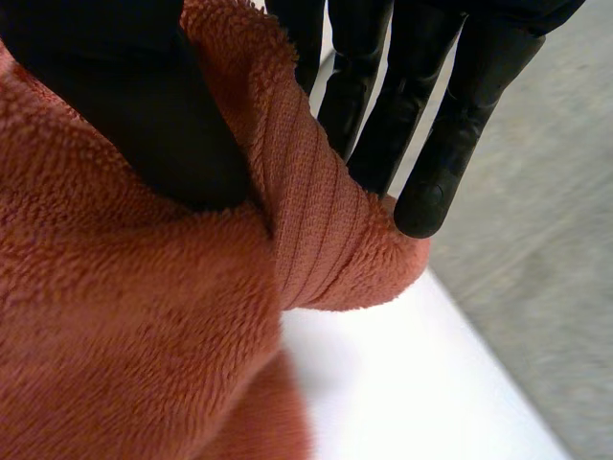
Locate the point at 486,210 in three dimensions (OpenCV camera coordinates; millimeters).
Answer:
(251, -23, 516)

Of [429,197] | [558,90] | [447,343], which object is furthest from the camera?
[558,90]

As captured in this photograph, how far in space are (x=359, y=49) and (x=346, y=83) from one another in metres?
0.013

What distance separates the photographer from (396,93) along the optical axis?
0.130 meters

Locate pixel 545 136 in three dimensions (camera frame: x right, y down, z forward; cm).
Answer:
(31.6, -11.8, 48.7)

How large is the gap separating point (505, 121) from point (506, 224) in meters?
0.151

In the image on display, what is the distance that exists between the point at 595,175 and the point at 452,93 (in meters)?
0.440

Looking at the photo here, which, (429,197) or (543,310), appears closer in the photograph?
(429,197)

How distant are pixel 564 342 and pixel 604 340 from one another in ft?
0.119

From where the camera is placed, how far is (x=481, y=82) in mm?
108

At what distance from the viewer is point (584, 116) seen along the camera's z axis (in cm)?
46.3

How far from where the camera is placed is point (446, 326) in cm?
42.4

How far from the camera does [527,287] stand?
460mm

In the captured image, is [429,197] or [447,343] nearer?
[429,197]

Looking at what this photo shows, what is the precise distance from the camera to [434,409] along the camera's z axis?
0.923 ft

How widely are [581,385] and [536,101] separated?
35.7 cm

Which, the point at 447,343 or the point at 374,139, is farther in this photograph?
the point at 447,343

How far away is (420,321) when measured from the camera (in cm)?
37.7

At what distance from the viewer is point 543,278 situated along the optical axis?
0.450 m

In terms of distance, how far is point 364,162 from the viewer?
0.443ft

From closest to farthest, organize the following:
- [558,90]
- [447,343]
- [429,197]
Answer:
[429,197] → [447,343] → [558,90]

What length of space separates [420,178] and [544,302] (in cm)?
42.2

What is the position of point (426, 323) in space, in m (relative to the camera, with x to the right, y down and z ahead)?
(0.126, 0.099, 0.385)
